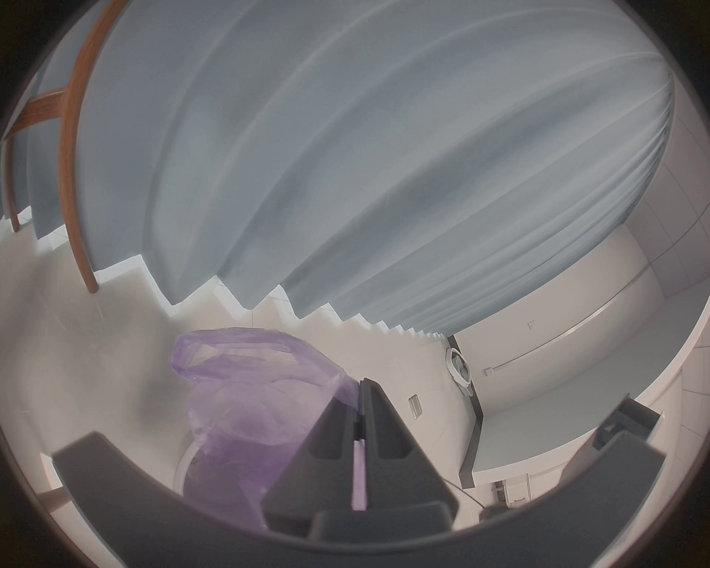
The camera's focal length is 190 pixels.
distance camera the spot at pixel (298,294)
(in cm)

approx. 54.8 cm

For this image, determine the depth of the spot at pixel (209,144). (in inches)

approx. 5.5 in

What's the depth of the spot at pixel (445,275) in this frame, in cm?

approx. 66.3 cm

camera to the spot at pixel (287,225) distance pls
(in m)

approx. 0.303 m

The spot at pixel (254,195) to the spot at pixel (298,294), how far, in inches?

approx. 13.2 in

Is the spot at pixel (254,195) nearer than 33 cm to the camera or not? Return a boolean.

true

